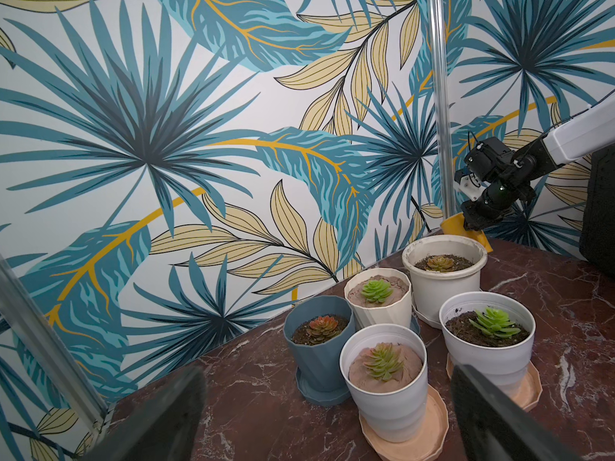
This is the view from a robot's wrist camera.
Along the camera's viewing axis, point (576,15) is 52 cm out.
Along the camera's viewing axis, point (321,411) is 46 cm out.
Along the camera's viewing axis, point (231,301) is 73 cm out.
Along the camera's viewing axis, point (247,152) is 68 cm out.
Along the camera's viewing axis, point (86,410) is 62 cm out.
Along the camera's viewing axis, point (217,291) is 71 cm out.
